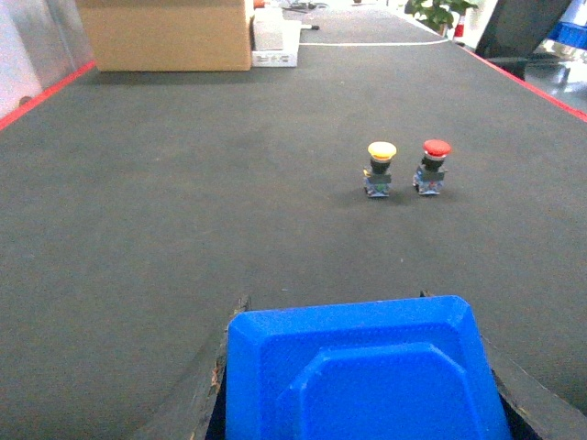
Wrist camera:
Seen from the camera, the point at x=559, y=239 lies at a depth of 49 centimetres.
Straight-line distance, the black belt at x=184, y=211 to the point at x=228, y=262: 14 centimetres.
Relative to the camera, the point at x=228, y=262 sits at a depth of 45 centimetres.
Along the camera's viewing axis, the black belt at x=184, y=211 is 54 centimetres out.
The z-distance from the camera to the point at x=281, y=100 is 91 centimetres.
